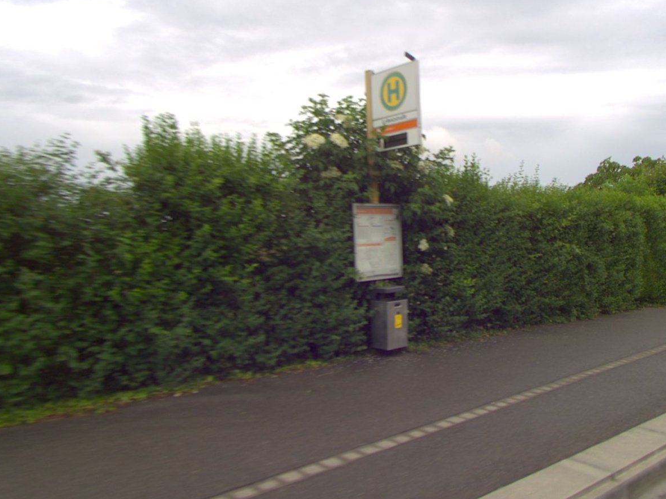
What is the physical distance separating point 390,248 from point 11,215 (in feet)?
13.4

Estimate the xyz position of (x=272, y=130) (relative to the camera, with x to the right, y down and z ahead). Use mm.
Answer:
(-745, -1437, 7110)

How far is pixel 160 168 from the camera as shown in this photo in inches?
201

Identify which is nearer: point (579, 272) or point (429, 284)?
point (429, 284)

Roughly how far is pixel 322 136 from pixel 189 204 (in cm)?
237

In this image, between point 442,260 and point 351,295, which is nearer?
point 351,295

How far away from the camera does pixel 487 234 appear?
7.90 metres

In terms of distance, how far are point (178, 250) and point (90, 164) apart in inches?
41.8

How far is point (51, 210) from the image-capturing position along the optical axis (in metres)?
4.53

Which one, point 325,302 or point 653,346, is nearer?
point 325,302

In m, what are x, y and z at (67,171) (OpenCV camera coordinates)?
(-2.26, -0.64, 4.94)

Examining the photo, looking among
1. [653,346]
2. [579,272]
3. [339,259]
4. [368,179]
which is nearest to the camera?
[339,259]

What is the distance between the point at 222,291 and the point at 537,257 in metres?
5.48

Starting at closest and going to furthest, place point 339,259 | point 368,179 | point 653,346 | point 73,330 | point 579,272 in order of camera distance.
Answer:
point 73,330 → point 339,259 → point 368,179 → point 653,346 → point 579,272

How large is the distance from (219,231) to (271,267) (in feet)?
2.62

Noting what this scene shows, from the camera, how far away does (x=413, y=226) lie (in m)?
7.23

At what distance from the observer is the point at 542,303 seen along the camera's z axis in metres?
9.24

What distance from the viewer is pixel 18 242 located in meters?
4.56

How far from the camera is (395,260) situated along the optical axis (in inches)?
276

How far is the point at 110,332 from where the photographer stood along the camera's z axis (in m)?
4.88

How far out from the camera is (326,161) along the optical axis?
6743 mm

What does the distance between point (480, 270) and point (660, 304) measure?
21.6 ft

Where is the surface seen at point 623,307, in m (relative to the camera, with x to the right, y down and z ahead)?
(5.84, 1.13, 11.03)
